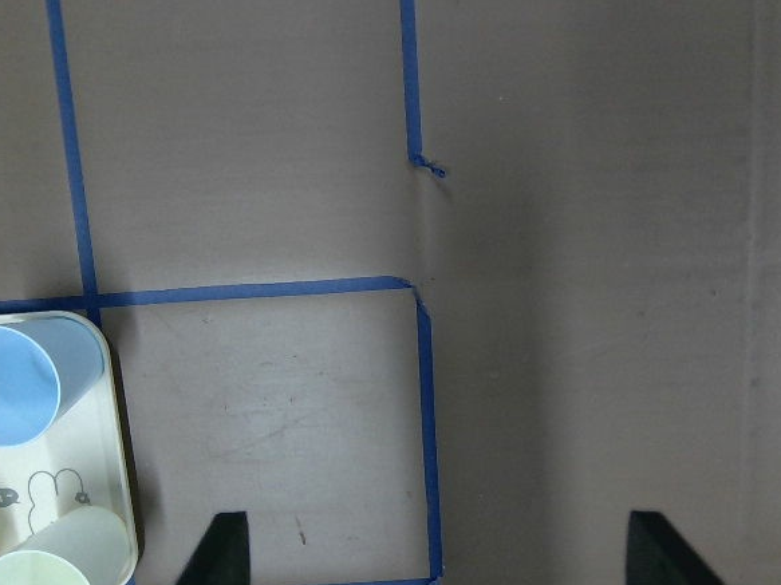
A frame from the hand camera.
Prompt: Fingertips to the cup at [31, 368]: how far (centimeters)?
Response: Roughly 40.2 cm.

